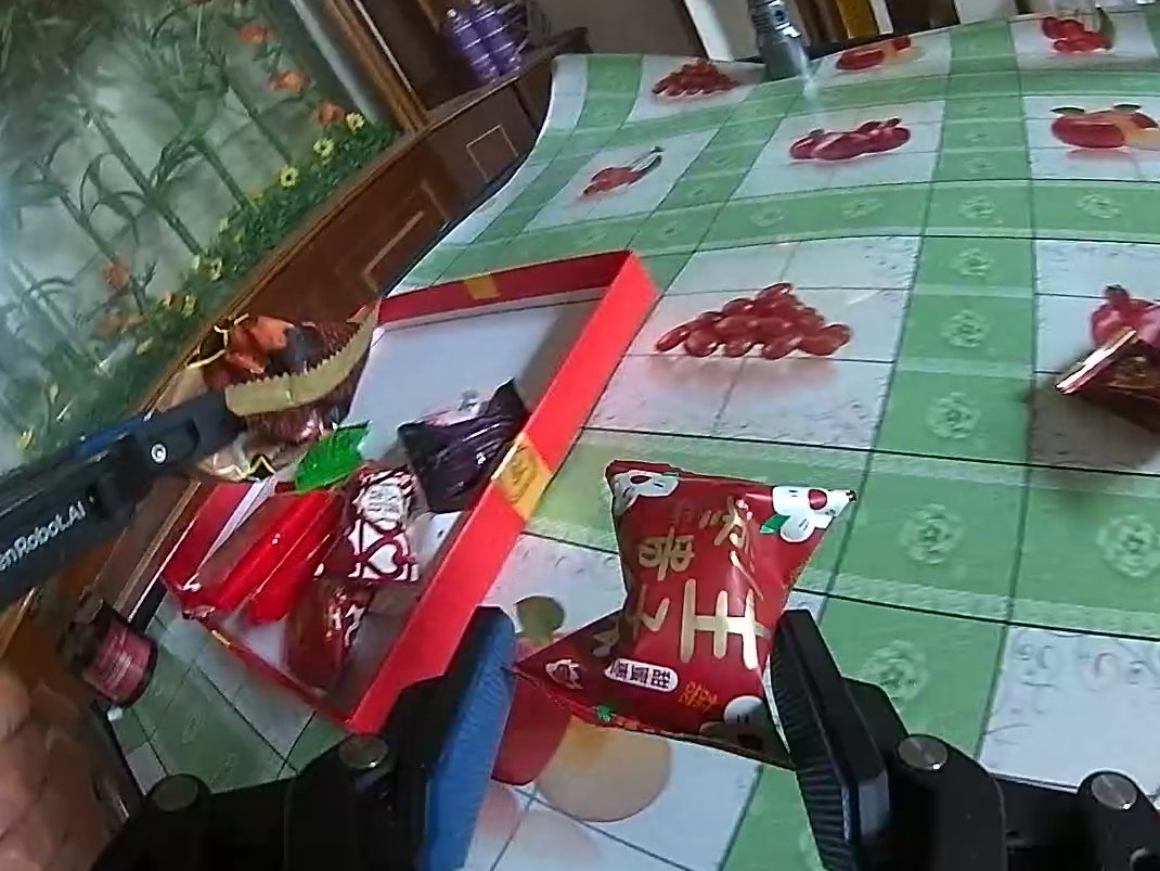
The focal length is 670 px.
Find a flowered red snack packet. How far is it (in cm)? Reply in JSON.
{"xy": [713, 551], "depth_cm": 10.9}
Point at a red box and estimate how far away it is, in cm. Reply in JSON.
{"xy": [556, 302], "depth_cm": 38.7}
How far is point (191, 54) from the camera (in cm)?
93.2
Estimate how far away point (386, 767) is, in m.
0.072
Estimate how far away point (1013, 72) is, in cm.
40.8
